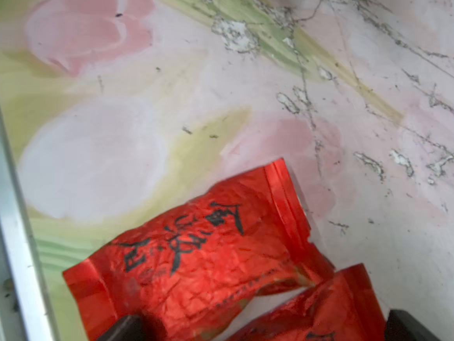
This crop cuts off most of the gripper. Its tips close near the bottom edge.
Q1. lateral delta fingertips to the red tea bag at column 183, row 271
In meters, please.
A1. 0.029 to the left

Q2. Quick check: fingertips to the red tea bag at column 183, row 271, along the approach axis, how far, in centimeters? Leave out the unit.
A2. 0.8

